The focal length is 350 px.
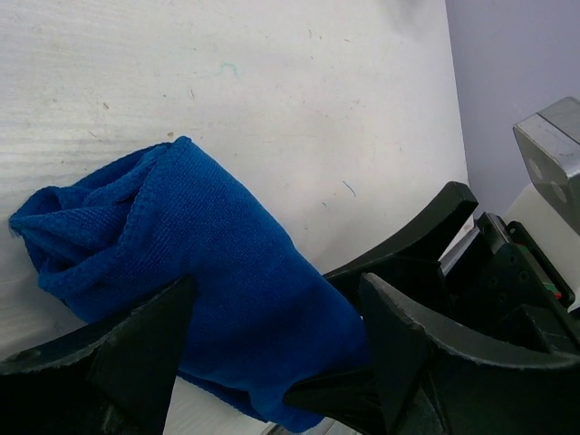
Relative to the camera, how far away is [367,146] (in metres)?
0.355

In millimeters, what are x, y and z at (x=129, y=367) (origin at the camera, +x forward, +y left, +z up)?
(89, 42, -37)

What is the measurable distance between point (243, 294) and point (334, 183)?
6.99 inches

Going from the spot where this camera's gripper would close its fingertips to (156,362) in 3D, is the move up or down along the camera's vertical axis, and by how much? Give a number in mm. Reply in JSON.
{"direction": "down", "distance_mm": 19}

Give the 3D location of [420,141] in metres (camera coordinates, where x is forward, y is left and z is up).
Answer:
(0.474, -0.168, 0.106)

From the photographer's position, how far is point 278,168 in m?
0.249

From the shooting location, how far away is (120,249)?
11.7cm

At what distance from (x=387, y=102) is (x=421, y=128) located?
0.106 metres

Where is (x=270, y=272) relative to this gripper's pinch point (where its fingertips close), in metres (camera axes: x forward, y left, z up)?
(0.001, 0.002, 0.003)

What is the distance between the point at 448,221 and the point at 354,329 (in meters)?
0.075

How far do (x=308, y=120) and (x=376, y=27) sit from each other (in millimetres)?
193

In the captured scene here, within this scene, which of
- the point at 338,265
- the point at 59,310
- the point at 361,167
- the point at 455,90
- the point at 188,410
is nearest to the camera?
the point at 59,310

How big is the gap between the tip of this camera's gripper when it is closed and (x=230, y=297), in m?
0.020

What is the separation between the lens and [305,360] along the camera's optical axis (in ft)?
0.545

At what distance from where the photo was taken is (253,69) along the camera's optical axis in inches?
9.25

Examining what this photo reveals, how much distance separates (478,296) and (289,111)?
0.177m

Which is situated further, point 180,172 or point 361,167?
point 361,167

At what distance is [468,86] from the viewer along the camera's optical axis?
2.216 ft

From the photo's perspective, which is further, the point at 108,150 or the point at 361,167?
the point at 361,167

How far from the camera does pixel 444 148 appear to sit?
0.553 metres

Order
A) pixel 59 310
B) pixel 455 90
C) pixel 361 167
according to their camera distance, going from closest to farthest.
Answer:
pixel 59 310, pixel 361 167, pixel 455 90

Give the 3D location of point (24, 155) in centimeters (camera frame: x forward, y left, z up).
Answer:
(13.5, 10.5, 2.5)

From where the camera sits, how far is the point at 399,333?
96mm

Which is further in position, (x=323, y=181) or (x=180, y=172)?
(x=323, y=181)

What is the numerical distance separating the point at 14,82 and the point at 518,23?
0.745 metres

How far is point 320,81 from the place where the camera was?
29.6 cm

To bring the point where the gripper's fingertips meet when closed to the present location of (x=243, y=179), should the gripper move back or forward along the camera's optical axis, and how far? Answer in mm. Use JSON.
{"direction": "forward", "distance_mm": 74}
